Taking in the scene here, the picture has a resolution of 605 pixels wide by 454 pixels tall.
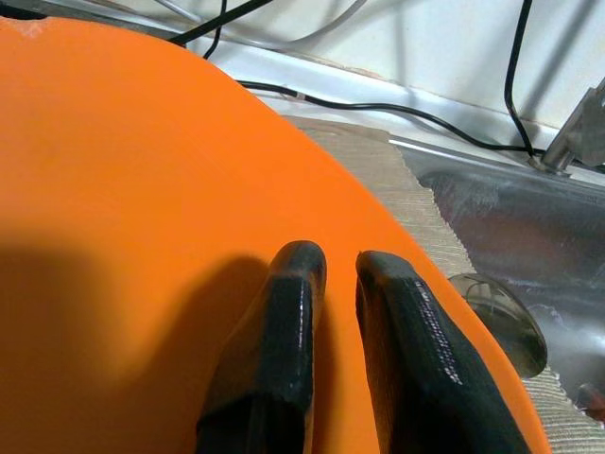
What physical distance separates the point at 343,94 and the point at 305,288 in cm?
37.7

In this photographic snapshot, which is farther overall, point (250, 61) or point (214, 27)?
point (250, 61)

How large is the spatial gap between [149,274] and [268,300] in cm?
4.5

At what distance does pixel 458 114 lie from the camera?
0.448 m

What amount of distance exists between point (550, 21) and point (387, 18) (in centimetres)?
18.2

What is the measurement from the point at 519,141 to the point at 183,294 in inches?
19.08

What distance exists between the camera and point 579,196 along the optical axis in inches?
16.33

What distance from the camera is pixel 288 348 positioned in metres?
0.060

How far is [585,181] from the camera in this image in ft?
1.473

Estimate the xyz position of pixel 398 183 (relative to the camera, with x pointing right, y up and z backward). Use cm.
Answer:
(6.6, 2.9, -26.6)

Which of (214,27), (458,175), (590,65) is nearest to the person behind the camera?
(214,27)

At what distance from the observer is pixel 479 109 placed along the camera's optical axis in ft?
1.492

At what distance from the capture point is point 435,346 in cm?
6.3

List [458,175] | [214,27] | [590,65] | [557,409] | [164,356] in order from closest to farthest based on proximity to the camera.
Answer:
1. [164,356]
2. [557,409]
3. [214,27]
4. [458,175]
5. [590,65]

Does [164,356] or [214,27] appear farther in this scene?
[214,27]

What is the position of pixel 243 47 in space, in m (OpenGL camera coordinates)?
(-0.062, 0.180, -0.387)

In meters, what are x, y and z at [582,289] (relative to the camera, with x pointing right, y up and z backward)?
(0.358, -0.083, -0.485)

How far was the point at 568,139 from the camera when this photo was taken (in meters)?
0.405

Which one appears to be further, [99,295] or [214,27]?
[214,27]

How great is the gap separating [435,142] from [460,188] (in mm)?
62

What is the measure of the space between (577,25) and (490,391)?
1.673ft

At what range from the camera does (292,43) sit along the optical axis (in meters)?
0.395

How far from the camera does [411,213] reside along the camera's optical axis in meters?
0.238
